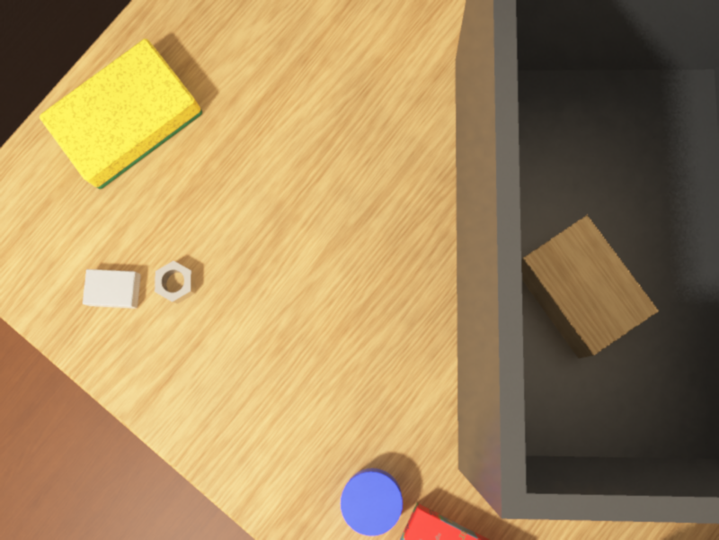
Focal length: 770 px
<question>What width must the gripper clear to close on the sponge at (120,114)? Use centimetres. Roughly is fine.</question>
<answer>around 7 cm</answer>
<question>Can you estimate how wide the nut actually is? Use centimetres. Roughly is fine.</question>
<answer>around 3 cm</answer>
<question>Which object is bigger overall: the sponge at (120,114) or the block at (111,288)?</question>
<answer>the sponge</answer>
